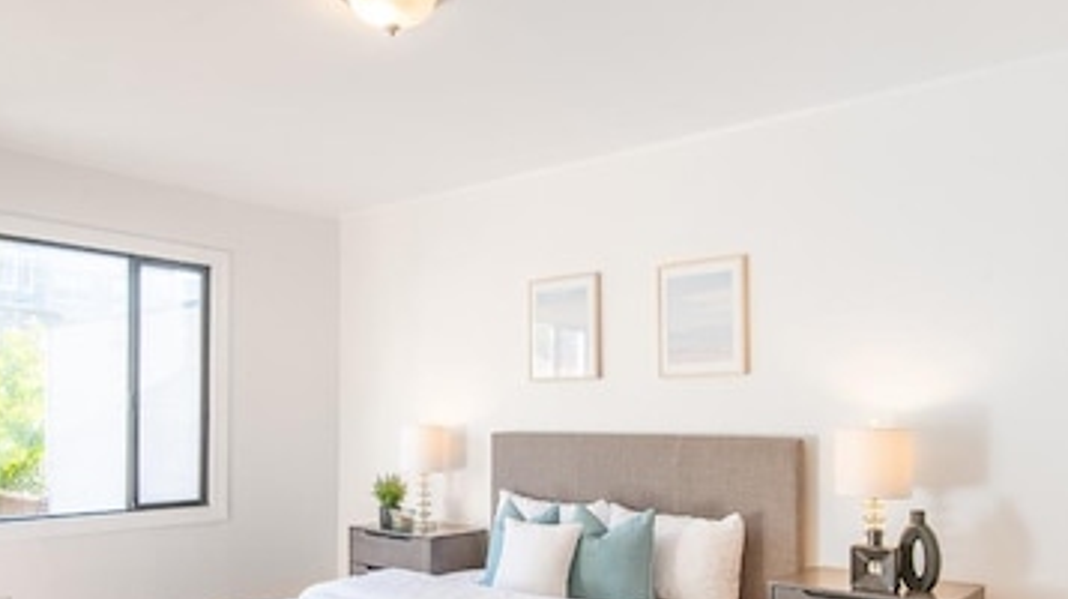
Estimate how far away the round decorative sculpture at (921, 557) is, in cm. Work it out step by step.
Opposite edges: (916, 509), (920, 595)
True size ≈ 31.4 cm
Size in the image = √((920 - 916)² + (595 - 509)²) = 86 px
Focal length ≈ 940 px
Depth = focal length · true size / size in the image = 940 · 31.4 / 86 = 343.2 cm
